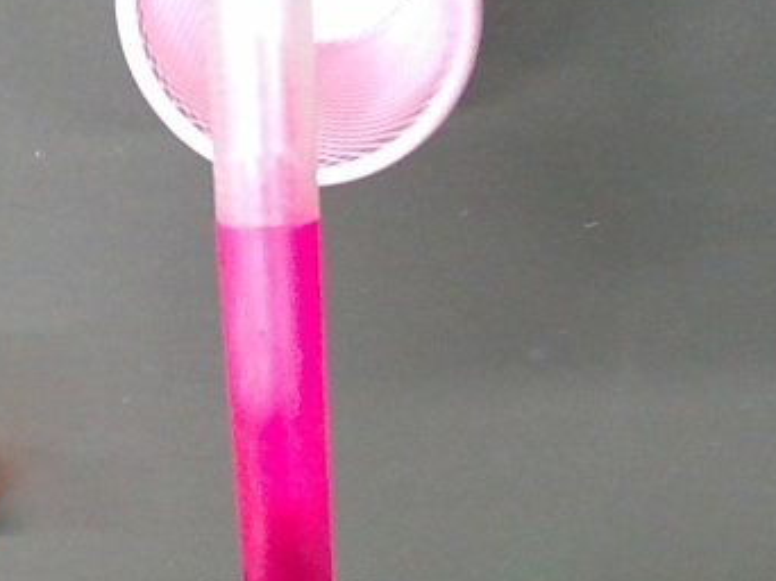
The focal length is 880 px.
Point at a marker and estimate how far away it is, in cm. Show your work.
Position in the image: (280, 448)
Endpoints: (226, 364), (328, 359)
Size in pixels = √((328 − 226)² + (364 − 359)²) = 102 px
Physical size ≈ 1.5 cm
Depth = focal length × physical size ÷ size in pixels = 880 × 1.5 ÷ 102 = 12.9 cm
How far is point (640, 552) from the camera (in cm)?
49.4
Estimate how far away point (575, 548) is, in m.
0.49
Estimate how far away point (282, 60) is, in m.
0.12
